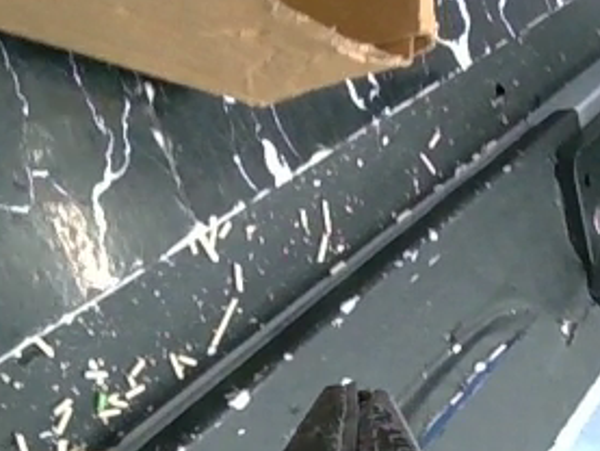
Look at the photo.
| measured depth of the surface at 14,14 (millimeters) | 165 |
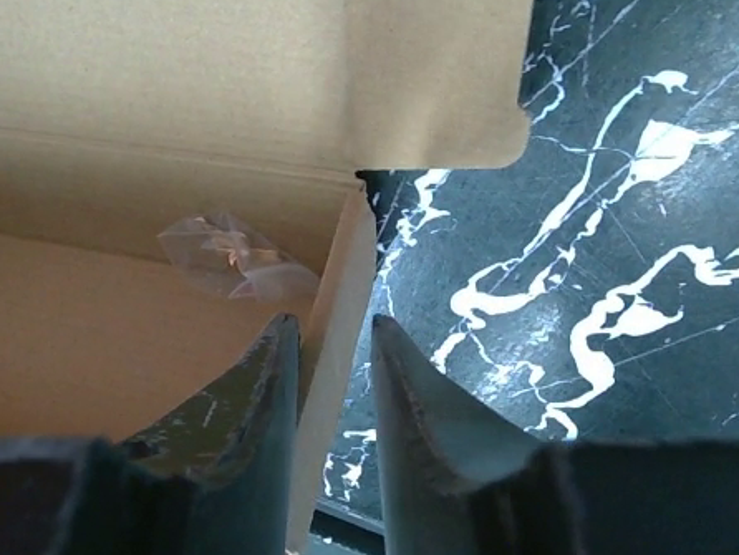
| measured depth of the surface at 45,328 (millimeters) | 219 |
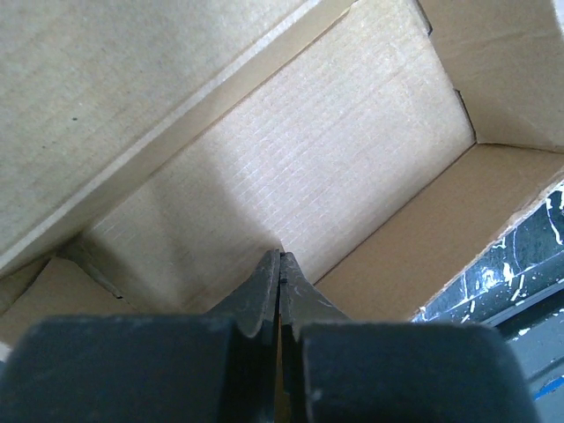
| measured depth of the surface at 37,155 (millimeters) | 92 |
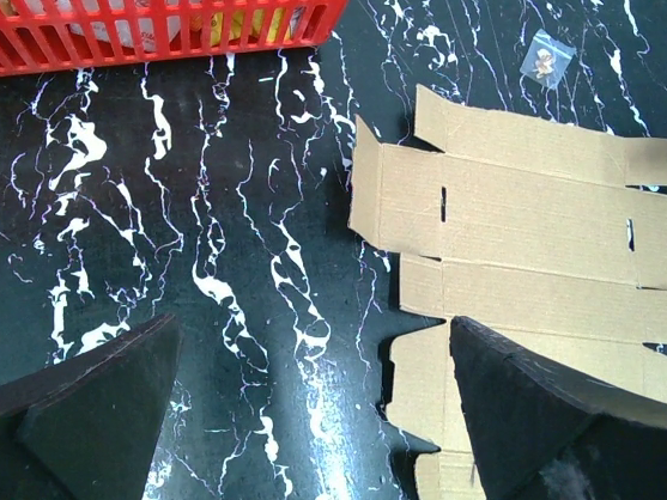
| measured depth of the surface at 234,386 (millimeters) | 308 |
